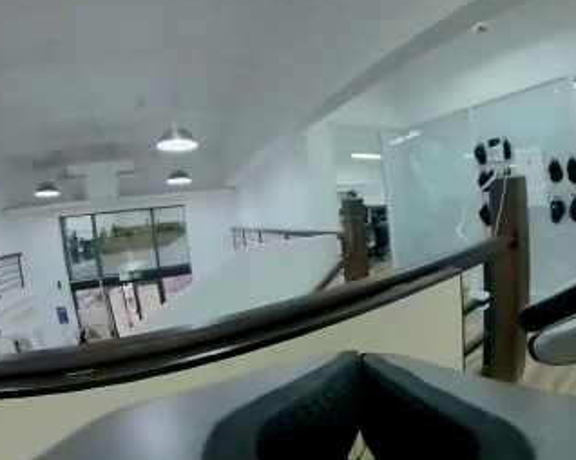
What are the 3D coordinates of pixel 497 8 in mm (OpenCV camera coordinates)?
(975, -1134, 858)

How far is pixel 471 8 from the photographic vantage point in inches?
35.99

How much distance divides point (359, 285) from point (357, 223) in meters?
1.746

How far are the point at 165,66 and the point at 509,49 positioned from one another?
14.361ft

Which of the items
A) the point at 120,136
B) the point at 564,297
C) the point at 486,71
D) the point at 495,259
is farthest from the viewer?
the point at 120,136

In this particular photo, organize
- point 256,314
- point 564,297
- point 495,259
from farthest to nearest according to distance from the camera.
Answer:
point 495,259
point 256,314
point 564,297

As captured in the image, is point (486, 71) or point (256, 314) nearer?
point (256, 314)

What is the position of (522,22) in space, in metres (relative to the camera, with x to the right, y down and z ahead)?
(2.341, -2.251, 1.745)

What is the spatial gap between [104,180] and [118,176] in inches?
14.18

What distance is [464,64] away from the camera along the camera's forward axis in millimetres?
2575

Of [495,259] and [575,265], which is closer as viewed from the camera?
[495,259]

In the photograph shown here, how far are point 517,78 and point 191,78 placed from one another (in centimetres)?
441.0

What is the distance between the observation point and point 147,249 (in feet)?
21.179

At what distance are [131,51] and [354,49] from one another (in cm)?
301.6

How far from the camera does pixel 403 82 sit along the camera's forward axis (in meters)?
3.572

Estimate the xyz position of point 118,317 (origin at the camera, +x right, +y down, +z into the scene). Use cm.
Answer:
(-434.2, 218.8, 659.0)

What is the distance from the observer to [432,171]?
11.492 feet

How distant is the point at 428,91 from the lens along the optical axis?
320.0 centimetres

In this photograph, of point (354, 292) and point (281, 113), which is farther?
point (281, 113)

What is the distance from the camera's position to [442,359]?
66.6 cm

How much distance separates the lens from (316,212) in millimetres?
3299

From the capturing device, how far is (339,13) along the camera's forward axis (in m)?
1.847

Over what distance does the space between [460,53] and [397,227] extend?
2.605m
